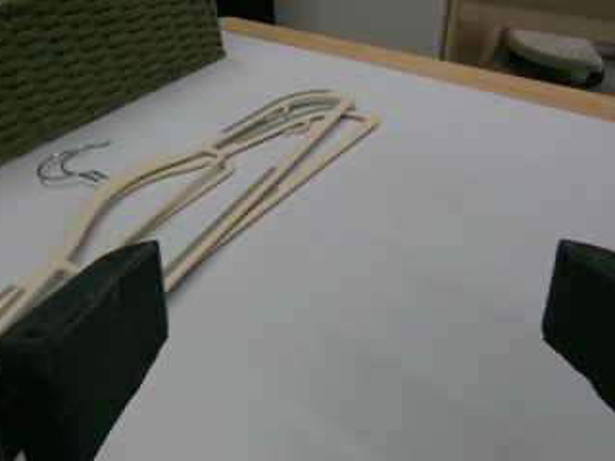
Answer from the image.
The real-world distance between point (x=183, y=29) and point (x=95, y=221) is approximately 26.9 cm.
When point (x=183, y=29) and point (x=508, y=271) are compared by distance to the camera, the closer is point (x=508, y=271).
The range from the camera to point (x=466, y=85) is 46.5 cm.
From the lens, point (x=98, y=173) is about 36.5 cm away.
